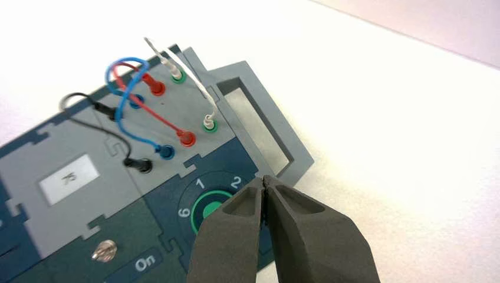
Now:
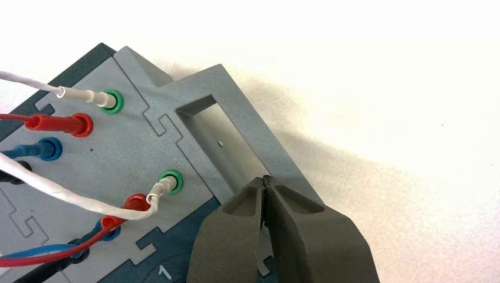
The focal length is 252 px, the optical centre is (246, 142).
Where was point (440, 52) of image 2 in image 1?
[383, 75]
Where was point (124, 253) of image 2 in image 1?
[174, 170]
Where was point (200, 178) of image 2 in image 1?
[228, 124]
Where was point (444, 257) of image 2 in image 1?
[391, 216]
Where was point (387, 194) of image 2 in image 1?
[350, 167]
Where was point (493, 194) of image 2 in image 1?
[422, 172]
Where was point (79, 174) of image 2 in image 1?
[152, 118]
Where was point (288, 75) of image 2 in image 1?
[283, 82]
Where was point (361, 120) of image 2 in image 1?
[332, 115]
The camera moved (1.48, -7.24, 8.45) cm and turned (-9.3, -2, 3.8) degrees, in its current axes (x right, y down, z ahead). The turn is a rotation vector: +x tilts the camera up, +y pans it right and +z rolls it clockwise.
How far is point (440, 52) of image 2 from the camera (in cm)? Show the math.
Match in image 1: (383, 75)
Lens distortion: small
Corrected for the turn = (383, 75) rotated by (9.3, 2, -3.8) degrees = (397, 17)
Parallax in x = 397 - 440 = -43 px
Pixels from centre = 397 - 246 = 151 px
Depth = (focal length * move right - pixels from centre * move ahead) / parallax = (252 * 1.48 - 151 * 8.45) / (-43) = (372.96 - 1275.95) / (-43) = -902.99 / (-43) = 21.0 cm
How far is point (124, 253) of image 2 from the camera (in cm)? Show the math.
Match in image 1: (174, 170)
Lens distortion: small
Corrected for the turn = (174, 170) rotated by (9.3, 2, -3.8) degrees = (184, 133)
Parallax in y = 133 - 253 = -120 px
Pixels from centre = 133 - 142 = -9 px
Depth = (focal length * move down - pixels from centre * move ahead) / parallax = (252 * (-7.24) - (-9) * 8.45) / (-120) = (-1824.48 - (-76.05)) / (-120) = -1748.43 / (-120) = 14.6 cm
